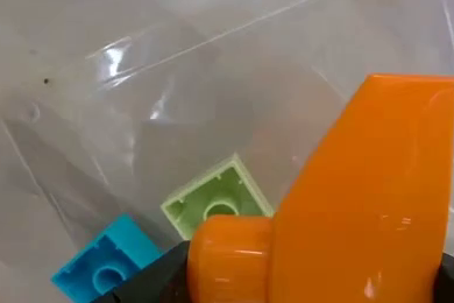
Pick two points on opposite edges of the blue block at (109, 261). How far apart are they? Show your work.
Real span ≈ 3.7 cm
Endpoints: (70, 297), (142, 233)
Span in pixels = √((142 - 70)² + (297 - 233)²) = 96 px
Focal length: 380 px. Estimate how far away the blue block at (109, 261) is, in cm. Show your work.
Distance from the camera = focal length × real span / span in pixels = 380 × 3.7 / 96 = 14.6 cm
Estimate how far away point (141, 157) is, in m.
0.16
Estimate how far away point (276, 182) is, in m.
0.16
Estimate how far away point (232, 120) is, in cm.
15.7
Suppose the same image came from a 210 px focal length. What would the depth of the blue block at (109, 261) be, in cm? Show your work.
Distance from the camera = focal length × real span / span in pixels = 210 × 3.7 / 96 = 8.1 cm
